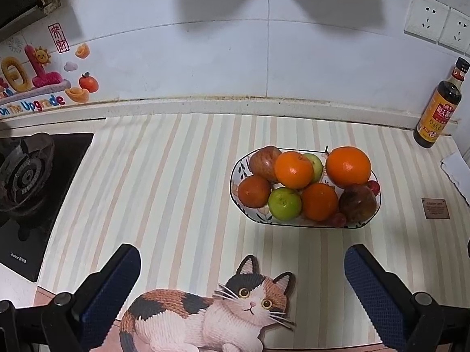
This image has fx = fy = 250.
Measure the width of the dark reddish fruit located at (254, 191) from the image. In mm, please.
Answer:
51
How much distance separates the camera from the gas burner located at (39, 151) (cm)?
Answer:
50.2
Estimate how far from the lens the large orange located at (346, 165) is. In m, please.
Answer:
0.393
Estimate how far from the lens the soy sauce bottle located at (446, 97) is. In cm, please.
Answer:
38.0
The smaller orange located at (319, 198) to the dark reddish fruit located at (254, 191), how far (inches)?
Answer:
4.1
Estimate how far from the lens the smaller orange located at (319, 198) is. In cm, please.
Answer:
37.9
